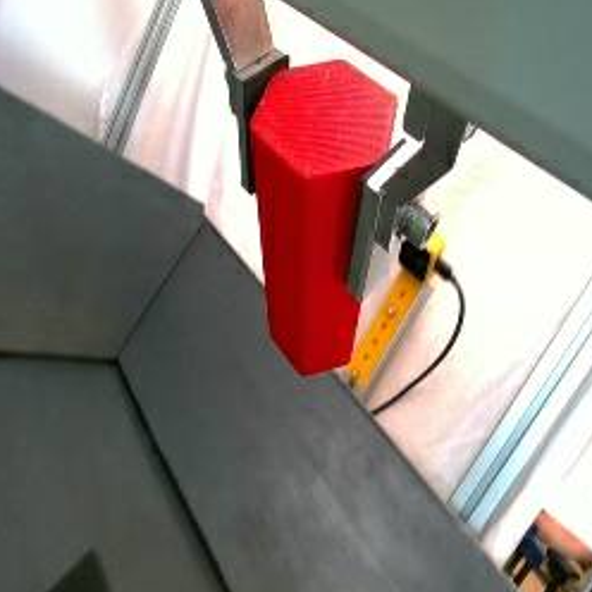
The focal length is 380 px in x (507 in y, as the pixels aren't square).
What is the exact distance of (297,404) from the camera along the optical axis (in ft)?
1.432

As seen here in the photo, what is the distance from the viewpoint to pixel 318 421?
42.7 centimetres

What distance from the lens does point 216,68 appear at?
79.8cm

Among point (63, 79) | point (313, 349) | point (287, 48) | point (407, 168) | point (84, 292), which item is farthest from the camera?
point (63, 79)

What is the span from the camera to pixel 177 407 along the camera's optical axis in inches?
16.90

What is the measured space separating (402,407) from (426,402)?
1.25 inches

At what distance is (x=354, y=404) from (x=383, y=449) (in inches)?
1.98

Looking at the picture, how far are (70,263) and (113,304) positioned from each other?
63mm

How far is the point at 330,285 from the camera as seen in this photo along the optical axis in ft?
0.461

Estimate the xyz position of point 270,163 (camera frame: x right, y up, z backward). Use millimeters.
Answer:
(-8, 32, -121)

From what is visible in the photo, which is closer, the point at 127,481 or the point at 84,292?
the point at 127,481

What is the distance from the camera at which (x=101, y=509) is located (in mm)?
322

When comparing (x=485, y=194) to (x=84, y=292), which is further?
(x=485, y=194)

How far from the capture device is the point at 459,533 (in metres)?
0.369

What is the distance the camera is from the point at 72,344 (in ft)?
1.371

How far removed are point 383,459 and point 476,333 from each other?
0.181 metres

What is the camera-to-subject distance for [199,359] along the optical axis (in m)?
0.464

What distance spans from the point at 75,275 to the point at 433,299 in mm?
453

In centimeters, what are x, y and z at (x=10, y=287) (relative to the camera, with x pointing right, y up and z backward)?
(-29.1, 0.6, -37.0)

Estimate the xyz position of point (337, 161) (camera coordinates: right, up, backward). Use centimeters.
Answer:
(1.3, 3.1, -11.3)

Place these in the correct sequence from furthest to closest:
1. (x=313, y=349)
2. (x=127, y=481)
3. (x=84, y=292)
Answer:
(x=84, y=292)
(x=127, y=481)
(x=313, y=349)

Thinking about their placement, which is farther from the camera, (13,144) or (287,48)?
(287,48)

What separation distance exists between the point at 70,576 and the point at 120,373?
24.0 cm
